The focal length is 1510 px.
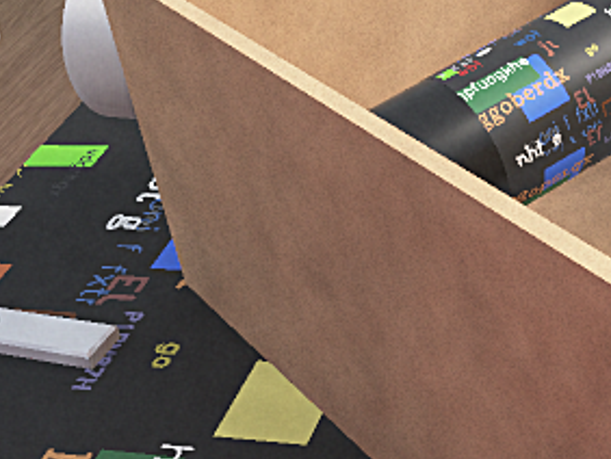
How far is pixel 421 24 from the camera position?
93.6cm

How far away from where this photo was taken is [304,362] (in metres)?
0.79

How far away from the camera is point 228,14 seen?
34.00 inches

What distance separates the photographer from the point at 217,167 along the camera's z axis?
780 mm

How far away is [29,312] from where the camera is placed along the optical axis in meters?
0.92

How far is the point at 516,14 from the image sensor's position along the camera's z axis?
0.97 m
